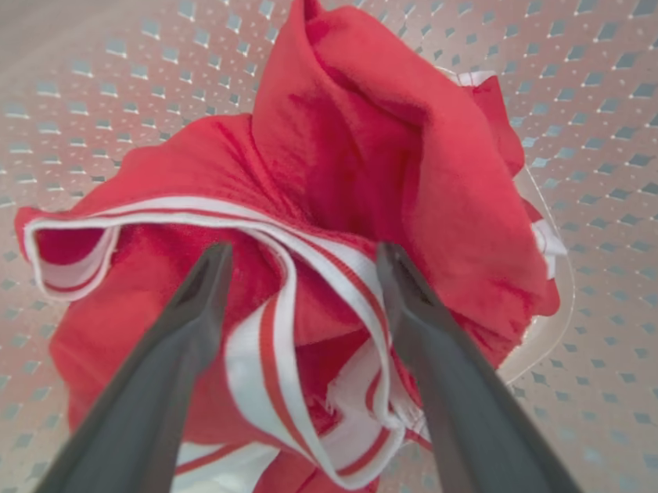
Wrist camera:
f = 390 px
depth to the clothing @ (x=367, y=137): 11 centimeters.
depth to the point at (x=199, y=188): 12 centimeters.
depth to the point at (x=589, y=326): 19 centimeters.
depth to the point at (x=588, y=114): 16 centimeters.
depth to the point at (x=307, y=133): 12 centimeters.
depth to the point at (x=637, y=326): 17 centimeters.
